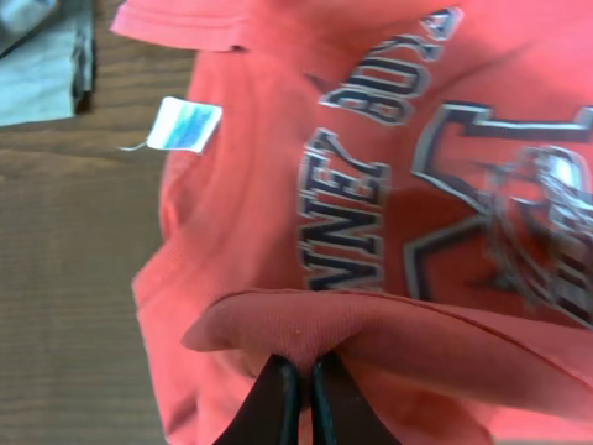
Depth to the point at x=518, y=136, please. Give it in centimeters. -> Looks like 19.7 centimeters.
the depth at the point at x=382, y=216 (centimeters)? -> Looks like 19.8 centimeters.
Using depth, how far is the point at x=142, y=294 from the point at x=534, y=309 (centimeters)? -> Best guess: 19.2 centimeters.
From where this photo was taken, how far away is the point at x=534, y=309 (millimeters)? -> The camera is 179 millimeters from the point at x=534, y=309.
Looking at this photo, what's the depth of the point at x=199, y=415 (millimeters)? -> Roughly 192 millimeters from the viewpoint.
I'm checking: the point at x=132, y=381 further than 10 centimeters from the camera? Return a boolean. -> true
